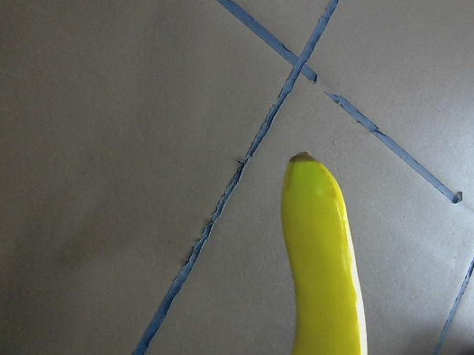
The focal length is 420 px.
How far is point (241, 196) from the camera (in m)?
0.39
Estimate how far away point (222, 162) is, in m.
0.38
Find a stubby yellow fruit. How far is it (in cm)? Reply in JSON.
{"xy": [330, 347], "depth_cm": 16.9}
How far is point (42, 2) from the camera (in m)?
0.29
